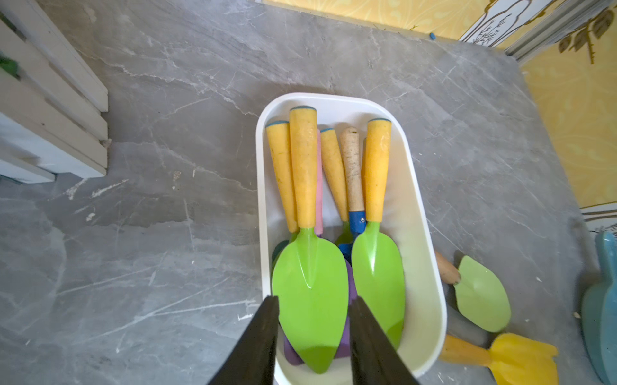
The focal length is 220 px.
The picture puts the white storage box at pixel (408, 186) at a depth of 233 millimetres.
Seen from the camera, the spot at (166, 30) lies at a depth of 261 millimetres.
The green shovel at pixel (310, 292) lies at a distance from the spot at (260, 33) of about 319 millimetres.
